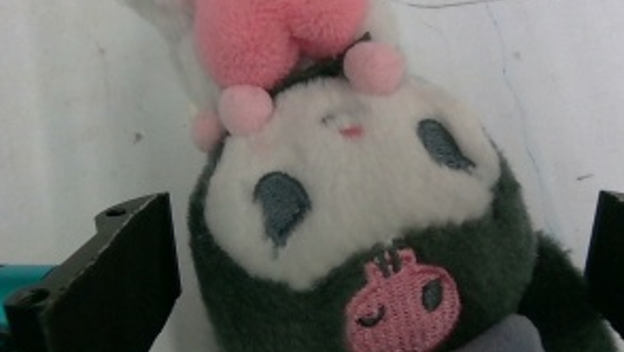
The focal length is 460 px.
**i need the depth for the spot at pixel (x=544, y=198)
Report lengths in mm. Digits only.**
120

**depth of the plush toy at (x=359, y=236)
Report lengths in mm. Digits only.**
66

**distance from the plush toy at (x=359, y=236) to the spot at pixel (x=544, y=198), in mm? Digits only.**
78

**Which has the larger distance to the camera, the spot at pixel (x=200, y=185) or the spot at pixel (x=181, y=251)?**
spot at pixel (x=181, y=251)

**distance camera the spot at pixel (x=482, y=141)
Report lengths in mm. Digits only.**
74

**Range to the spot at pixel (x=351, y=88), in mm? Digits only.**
76

